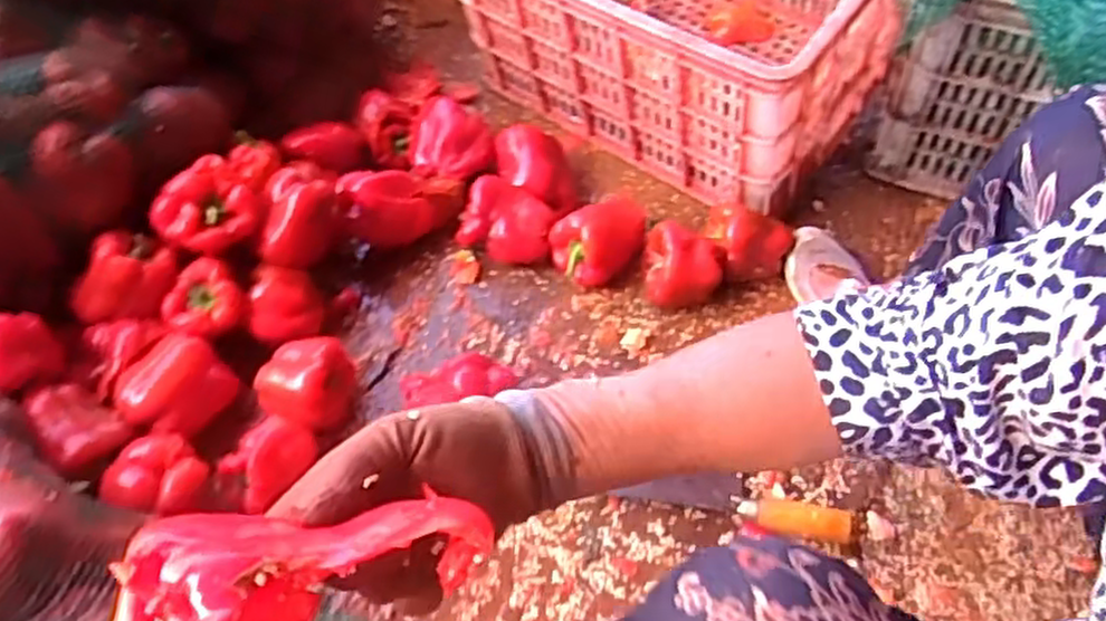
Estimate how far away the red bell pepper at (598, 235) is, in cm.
100.8
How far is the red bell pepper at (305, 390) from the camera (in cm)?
85.5
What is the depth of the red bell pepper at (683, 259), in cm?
96.8
